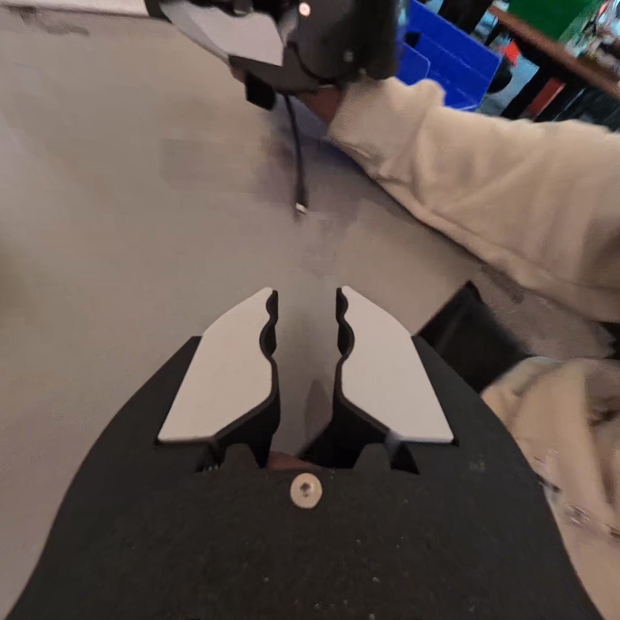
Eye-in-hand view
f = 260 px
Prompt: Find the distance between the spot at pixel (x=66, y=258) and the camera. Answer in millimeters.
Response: roughly 180 mm

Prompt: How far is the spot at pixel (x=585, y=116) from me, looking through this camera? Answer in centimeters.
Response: roughly 125.9 cm

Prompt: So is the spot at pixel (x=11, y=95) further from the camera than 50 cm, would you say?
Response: nope

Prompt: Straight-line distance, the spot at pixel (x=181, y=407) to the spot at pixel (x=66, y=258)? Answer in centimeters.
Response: roughly 18.5 cm

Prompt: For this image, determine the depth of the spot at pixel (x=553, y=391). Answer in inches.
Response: roughly 9.5 in

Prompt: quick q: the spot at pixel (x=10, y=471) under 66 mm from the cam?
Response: nope

